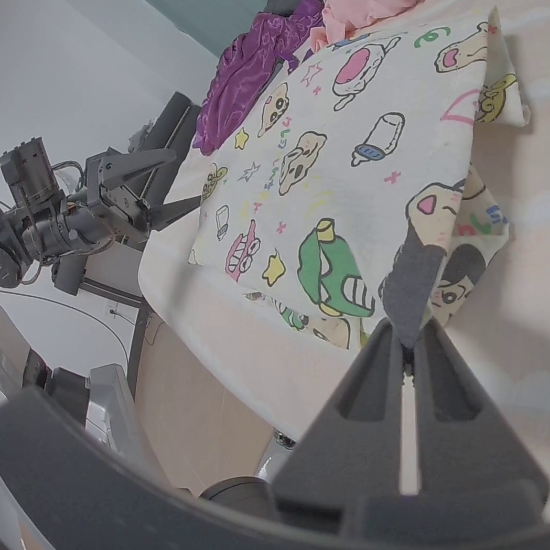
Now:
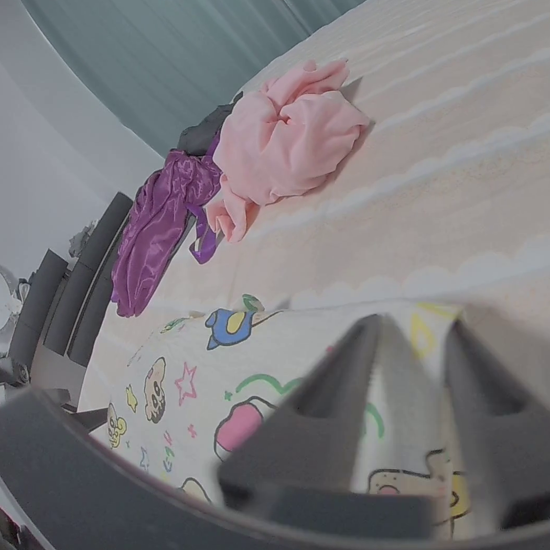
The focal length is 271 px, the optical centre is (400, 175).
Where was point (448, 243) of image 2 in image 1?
[509, 8]
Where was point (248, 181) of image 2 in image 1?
[350, 7]
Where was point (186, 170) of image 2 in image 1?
[275, 25]
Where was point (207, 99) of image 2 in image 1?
[265, 0]
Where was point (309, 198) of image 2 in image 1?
[401, 16]
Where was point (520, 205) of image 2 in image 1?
out of view
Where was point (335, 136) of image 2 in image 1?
out of view
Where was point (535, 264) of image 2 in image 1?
out of view
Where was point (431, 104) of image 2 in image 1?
out of view
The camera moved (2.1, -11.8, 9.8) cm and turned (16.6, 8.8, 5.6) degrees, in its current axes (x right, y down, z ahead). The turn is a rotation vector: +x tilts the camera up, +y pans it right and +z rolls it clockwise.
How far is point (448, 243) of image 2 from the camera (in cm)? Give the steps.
In image 1: (509, 8)
Lens distortion: too large to triangulate
Depth by eye ≈ 14.1 cm
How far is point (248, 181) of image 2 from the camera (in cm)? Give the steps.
In image 1: (350, 7)
Lens distortion: too large to triangulate
Depth by eye ≈ 25.2 cm
